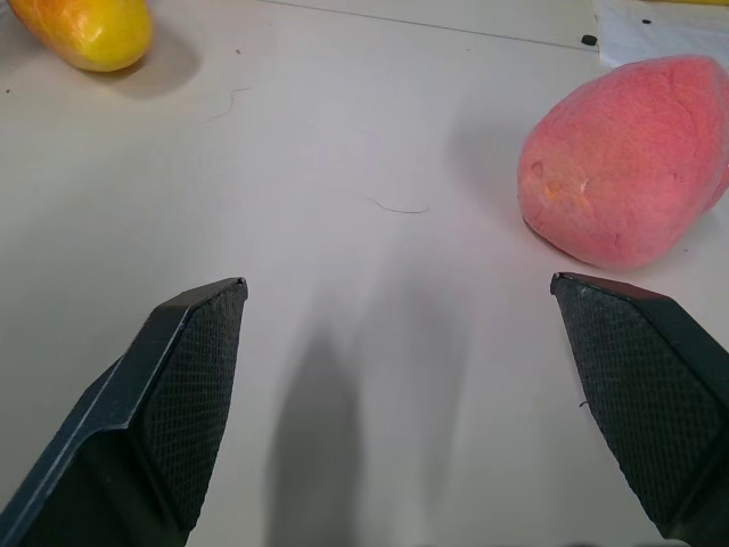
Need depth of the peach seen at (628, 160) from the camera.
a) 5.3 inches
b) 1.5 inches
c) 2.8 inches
a)

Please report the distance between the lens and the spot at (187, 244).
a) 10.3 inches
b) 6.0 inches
b)

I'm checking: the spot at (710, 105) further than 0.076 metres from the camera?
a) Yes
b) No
a)

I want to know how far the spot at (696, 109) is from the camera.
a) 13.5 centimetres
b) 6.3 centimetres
a)

